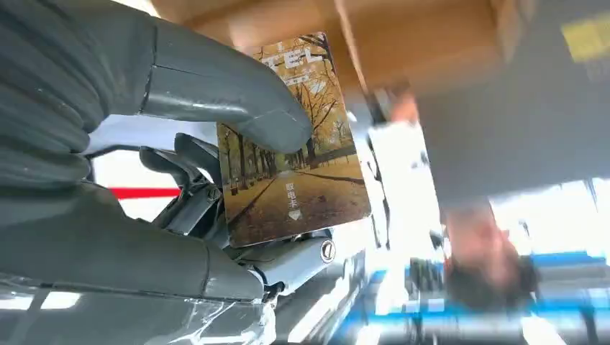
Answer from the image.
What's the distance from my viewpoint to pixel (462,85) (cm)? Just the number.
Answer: 31.9
